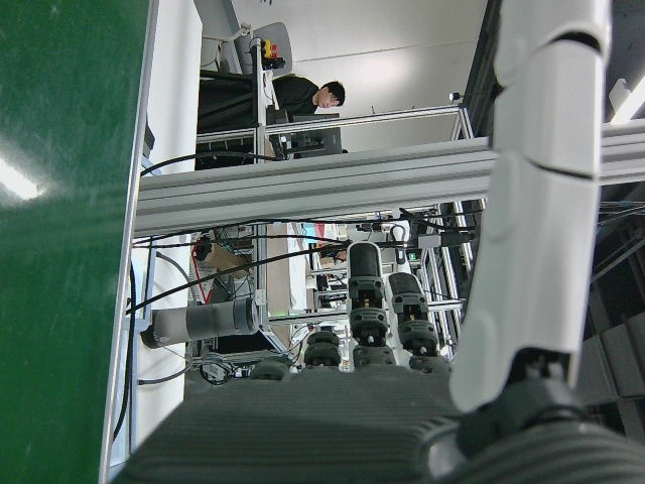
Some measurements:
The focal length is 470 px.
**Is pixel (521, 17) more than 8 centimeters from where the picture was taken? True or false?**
true

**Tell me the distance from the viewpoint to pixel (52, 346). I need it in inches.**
9

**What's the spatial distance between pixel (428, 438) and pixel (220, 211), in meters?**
0.44

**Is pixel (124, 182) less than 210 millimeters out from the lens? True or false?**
false

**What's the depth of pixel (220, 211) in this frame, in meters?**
0.50

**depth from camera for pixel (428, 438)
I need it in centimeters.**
9

